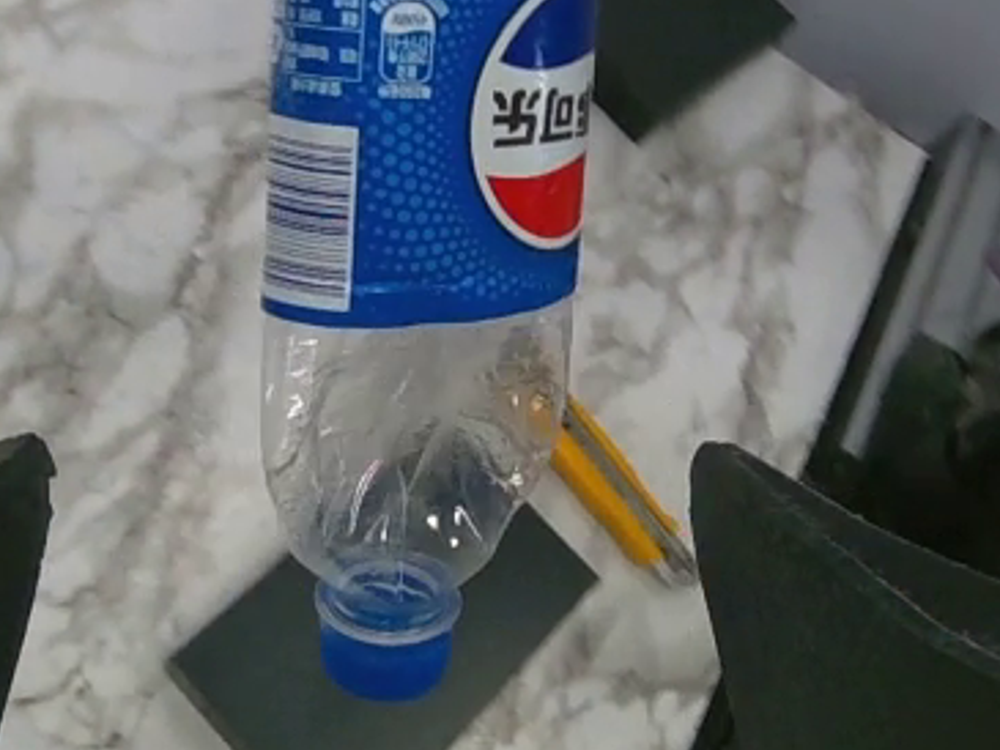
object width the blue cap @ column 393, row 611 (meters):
0.029
